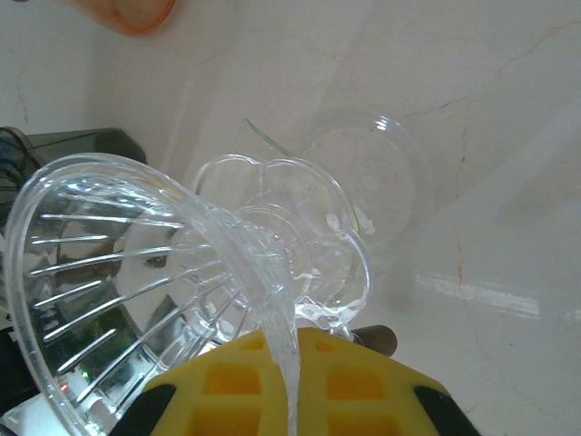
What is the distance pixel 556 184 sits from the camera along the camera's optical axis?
0.649 ft

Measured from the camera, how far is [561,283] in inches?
8.21

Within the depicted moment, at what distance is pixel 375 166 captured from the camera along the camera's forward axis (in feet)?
0.791

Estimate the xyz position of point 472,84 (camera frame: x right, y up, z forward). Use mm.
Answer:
(106, 77, 204)

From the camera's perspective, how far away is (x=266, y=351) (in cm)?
7.7

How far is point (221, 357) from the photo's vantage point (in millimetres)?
73

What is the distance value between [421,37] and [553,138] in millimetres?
93

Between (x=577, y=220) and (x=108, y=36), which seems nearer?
(x=577, y=220)

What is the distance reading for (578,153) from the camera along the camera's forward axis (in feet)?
0.623

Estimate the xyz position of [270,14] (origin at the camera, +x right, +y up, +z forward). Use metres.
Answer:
(-0.012, 0.142, 0.247)

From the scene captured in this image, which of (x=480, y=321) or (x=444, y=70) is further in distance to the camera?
(x=480, y=321)

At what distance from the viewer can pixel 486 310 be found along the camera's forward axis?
232 millimetres

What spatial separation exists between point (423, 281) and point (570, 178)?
0.104 metres

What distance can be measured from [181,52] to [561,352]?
343 mm

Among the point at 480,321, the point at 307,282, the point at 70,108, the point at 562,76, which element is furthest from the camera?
the point at 70,108

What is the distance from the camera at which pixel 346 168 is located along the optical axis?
0.251 m

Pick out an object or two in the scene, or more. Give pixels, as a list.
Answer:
- clear glass dripper (136,245)

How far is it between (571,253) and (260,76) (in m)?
0.229
